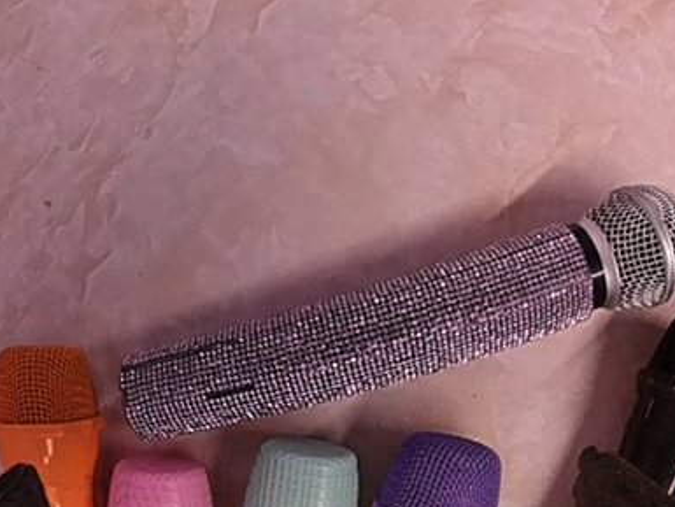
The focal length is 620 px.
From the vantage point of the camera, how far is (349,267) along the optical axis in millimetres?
263

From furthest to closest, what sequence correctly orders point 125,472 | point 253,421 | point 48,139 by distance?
point 48,139, point 253,421, point 125,472

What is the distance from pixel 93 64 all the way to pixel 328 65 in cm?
11.7

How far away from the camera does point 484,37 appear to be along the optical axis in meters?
0.278

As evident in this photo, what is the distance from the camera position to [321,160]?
270 mm

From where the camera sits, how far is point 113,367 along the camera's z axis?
25.8 cm

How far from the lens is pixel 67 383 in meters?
0.223

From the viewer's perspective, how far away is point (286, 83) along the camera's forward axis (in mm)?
276

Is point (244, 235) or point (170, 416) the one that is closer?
point (170, 416)

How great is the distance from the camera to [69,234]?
10.55 inches

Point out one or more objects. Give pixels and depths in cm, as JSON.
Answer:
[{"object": "glitter microphone", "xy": [391, 325], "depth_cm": 22.1}]

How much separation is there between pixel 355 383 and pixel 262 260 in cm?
7.1

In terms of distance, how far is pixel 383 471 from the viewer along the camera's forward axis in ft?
0.819

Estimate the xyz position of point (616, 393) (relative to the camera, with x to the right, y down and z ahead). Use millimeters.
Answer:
(123, 64, 252)

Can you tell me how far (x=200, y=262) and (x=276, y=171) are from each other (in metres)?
0.052

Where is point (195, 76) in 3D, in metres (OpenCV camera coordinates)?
(-0.067, -0.083, 0.278)

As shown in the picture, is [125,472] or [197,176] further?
[197,176]

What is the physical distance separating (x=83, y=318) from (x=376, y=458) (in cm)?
14.2
